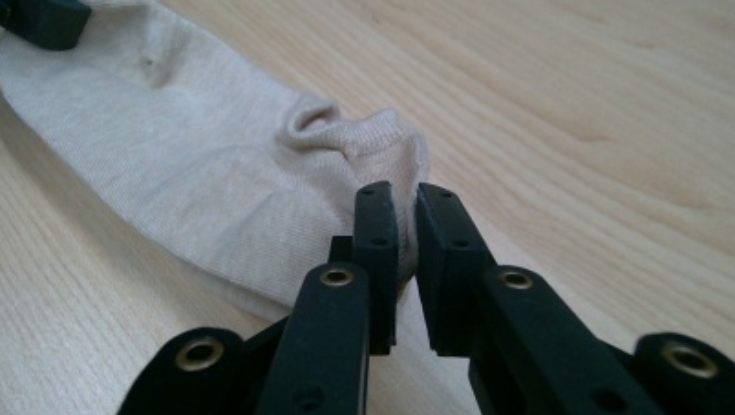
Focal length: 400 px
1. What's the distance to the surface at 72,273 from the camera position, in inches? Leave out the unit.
5
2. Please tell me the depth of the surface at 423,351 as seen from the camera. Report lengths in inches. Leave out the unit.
5
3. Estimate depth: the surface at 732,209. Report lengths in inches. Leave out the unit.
7
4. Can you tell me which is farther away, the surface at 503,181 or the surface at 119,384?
surface at 503,181
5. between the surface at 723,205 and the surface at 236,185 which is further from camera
surface at 723,205
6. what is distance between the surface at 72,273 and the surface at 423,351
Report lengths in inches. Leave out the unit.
5
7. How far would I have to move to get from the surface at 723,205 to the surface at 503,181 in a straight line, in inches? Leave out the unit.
4
